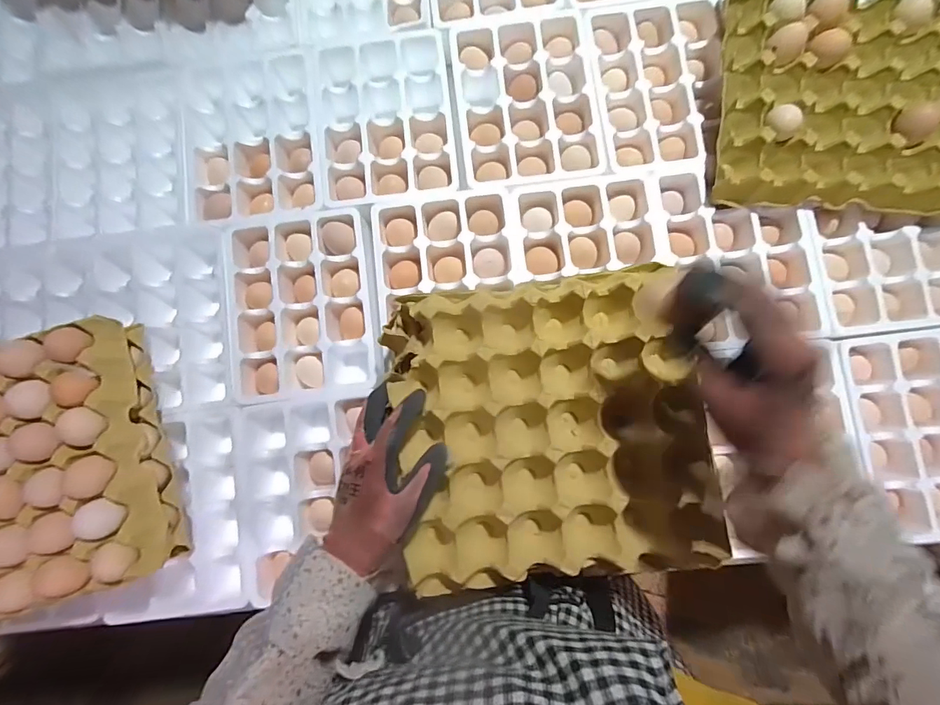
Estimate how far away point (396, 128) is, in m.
0.584
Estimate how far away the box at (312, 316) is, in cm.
57.8
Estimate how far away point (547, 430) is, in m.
0.384
